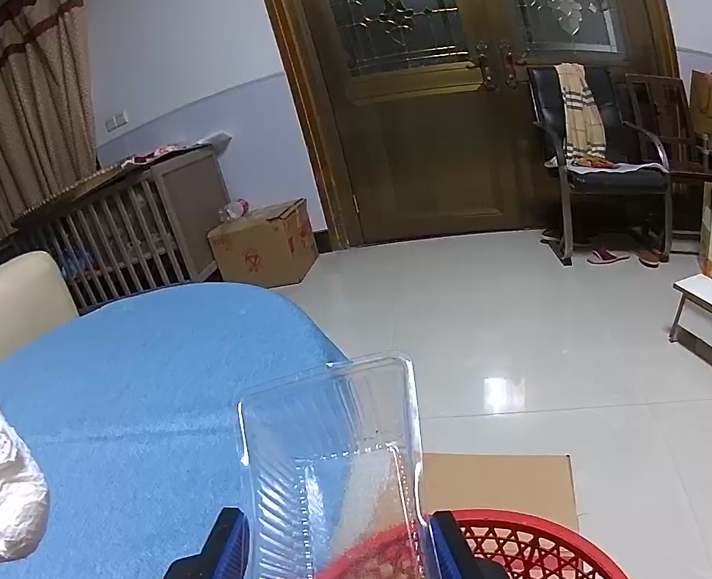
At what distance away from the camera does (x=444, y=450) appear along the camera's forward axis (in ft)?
3.581

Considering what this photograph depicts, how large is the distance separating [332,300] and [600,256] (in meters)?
1.347

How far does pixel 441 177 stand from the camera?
2.551 m

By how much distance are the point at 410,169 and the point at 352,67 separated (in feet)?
2.235

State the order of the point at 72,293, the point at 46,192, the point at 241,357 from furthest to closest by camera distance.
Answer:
the point at 46,192
the point at 72,293
the point at 241,357

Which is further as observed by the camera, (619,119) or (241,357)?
(619,119)

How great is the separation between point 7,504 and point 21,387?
65.4 cm

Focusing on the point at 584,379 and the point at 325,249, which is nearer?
the point at 584,379

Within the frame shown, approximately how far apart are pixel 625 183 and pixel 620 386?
1.030 metres

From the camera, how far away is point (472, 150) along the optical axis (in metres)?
2.450

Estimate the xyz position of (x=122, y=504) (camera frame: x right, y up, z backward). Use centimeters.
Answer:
(-19.1, -16.5, -29.8)

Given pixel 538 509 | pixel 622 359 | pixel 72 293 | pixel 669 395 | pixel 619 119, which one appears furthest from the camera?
pixel 72 293

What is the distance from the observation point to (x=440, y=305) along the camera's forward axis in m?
1.842

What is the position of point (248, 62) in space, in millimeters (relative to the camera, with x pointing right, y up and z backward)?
(-585, 1365, -2355)

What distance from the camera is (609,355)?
4.299 feet

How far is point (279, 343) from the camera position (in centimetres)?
49.2

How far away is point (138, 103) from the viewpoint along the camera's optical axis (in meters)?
2.511

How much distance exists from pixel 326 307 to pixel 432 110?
1290 mm

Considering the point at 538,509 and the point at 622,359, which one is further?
the point at 622,359

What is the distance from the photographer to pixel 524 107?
2280mm

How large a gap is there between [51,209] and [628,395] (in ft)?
8.907

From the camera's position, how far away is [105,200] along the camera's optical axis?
2075mm

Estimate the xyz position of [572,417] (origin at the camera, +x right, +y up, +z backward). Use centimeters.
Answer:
(59.8, -31.8, -109.9)
